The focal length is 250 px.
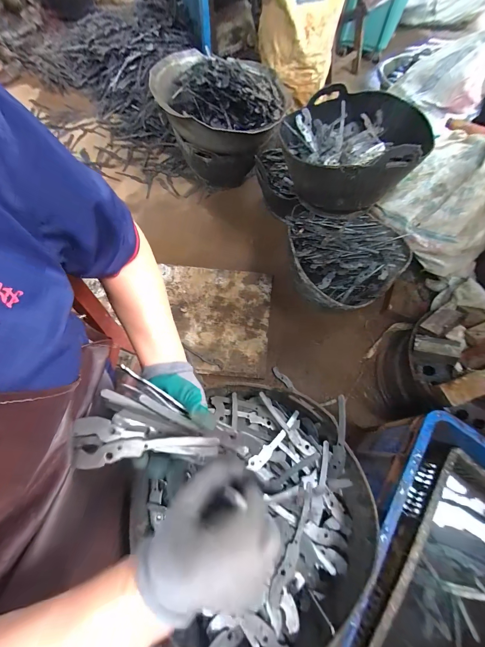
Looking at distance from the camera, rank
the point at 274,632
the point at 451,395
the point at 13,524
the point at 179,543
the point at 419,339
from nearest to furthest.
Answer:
the point at 179,543, the point at 13,524, the point at 274,632, the point at 451,395, the point at 419,339

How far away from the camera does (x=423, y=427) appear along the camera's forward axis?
50.1cm

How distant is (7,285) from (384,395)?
97.5cm

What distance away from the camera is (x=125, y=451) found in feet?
0.97

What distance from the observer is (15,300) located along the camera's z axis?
6.98 inches

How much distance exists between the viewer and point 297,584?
1.321 feet

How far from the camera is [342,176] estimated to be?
0.73 m

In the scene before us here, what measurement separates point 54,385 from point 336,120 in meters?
1.21

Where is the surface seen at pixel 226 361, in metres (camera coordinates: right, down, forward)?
(-0.055, 0.132, 0.854)

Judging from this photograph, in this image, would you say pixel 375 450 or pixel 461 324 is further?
pixel 461 324

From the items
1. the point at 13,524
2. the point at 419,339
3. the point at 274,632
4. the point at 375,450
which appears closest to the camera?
the point at 13,524

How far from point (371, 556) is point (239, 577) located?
0.34 metres

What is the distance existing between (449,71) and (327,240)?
113.7 cm

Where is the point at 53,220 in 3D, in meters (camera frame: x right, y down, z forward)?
(-0.143, -0.077, 0.187)

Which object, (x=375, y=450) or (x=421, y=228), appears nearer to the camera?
(x=375, y=450)

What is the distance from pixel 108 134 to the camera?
1.43 m

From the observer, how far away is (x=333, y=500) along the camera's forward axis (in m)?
0.44

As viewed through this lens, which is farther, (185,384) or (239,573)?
(185,384)

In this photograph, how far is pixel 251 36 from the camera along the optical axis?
1.75 m

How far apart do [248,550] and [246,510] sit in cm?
3.0

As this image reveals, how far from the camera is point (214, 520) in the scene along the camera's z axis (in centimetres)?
18.2

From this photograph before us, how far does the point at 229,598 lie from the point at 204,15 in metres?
2.50

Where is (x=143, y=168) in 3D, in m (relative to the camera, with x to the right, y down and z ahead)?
(-0.532, -0.827, 1.328)
